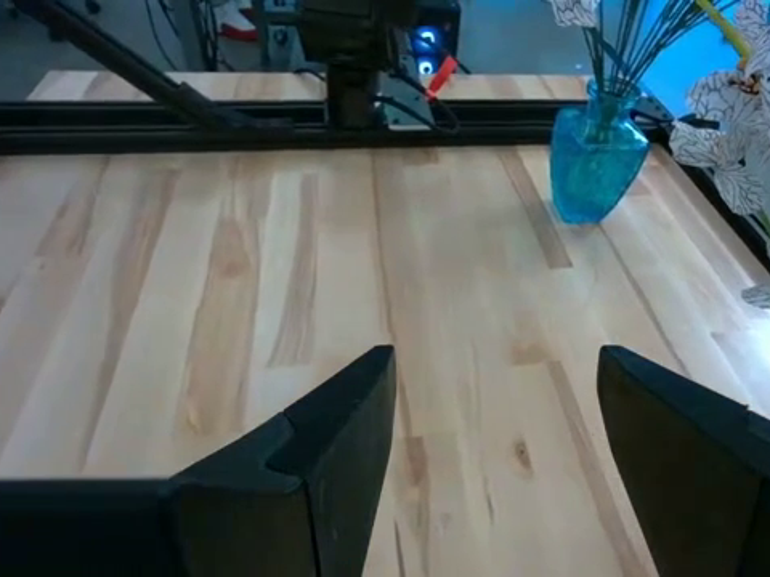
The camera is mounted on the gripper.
Project the fingertip-to-teal vase @ column 600, row 145 vector onto the approach axis: how long is it, in centimetres? No need to be exact. Say it as you would aloud. Thirty-six centimetres
sideways and vertical correction to aim the gripper at the teal vase @ column 600, row 145, in centimetres? No need to be exact. Say it as you would aloud. Eleven centimetres to the right / one centimetre up
